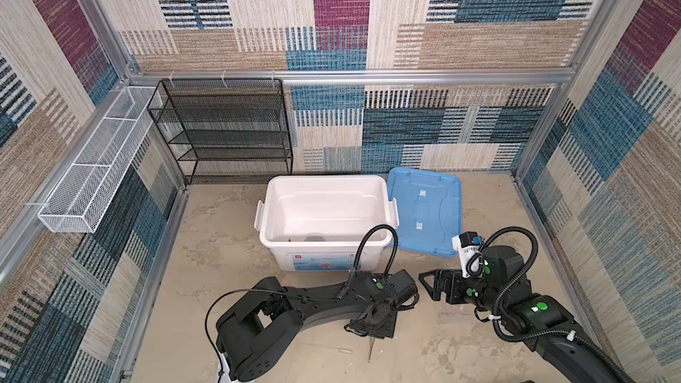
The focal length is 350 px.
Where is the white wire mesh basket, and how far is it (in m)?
(80, 202), 0.715 m
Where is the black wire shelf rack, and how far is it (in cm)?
(214, 128), 112.2 cm
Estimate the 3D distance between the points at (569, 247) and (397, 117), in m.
0.638
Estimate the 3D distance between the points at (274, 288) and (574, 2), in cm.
97.8
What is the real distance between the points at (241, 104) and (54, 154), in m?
0.491
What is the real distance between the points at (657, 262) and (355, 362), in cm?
68.2
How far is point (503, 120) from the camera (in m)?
1.133
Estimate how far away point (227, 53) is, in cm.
93.1
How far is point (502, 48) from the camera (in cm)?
94.4
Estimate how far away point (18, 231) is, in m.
0.602
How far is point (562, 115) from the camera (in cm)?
105.0
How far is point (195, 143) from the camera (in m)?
1.131
